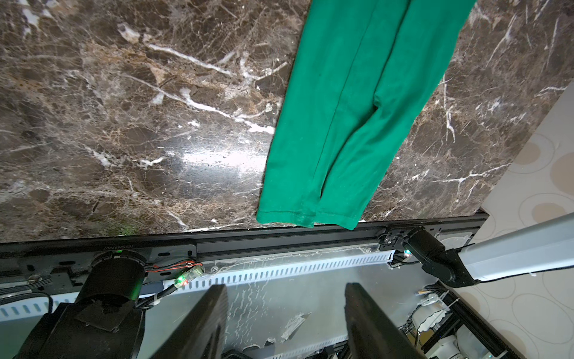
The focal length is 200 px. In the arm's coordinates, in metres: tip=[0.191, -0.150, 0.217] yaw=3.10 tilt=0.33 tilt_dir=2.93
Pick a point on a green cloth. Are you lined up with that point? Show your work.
Green cloth: pixel (377, 48)
Where the gripper would land: (233, 140)
Offset right in the image ≈ 0.202 m
Offset up in the image ≈ 0.099 m
Image right, in the arm's axes = (cos(yaw), sin(yaw)) = (cos(3.10), sin(3.10)) = (-0.999, 0.042)
Image up, in the arm's axes = (-sin(yaw), cos(yaw)) = (-0.042, -0.999)
Move = offset right × image right + offset up × image up = 0.202 × (-0.999, 0.042) + 0.099 × (-0.042, -0.999) = (-0.206, -0.090) m
Goal = tip + move = (0.191, -0.150) + (-0.206, -0.090) = (-0.015, -0.240) m
Distance to move = √((-0.206)² + (-0.090)²) = 0.225 m
Lined up (within 0.02 m)? 0.225 ≥ 0.02, so no
